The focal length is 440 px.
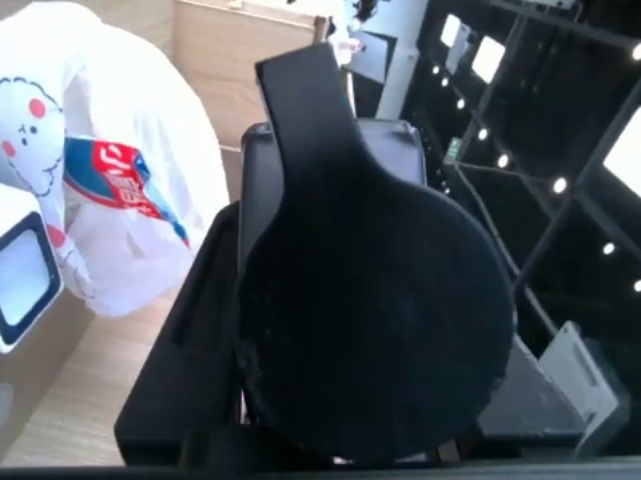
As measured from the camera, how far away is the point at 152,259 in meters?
0.500

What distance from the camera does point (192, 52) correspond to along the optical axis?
77.8 cm

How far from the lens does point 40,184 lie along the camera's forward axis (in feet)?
1.135

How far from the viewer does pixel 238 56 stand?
2.575 feet

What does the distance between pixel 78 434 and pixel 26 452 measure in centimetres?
5.6

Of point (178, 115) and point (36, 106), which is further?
point (178, 115)

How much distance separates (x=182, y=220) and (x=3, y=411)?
286 mm

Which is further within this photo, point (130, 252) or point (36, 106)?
point (130, 252)

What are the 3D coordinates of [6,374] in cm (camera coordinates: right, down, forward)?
(-34.0, 14.6, 43.5)

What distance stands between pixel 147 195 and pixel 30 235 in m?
0.111

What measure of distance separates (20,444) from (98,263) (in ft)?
0.755

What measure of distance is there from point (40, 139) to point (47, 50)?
7.1 centimetres

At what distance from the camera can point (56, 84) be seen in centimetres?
31.6

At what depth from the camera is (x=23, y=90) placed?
31.5 cm

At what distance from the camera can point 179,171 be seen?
449 mm

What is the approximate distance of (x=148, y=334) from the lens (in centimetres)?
64.5

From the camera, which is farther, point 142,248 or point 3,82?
point 142,248

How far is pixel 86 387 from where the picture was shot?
548mm

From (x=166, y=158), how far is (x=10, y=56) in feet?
0.525

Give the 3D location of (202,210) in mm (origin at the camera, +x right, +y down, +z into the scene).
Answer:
(-135, -34, 482)

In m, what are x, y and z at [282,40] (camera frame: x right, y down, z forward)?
(-0.070, -0.360, 0.778)
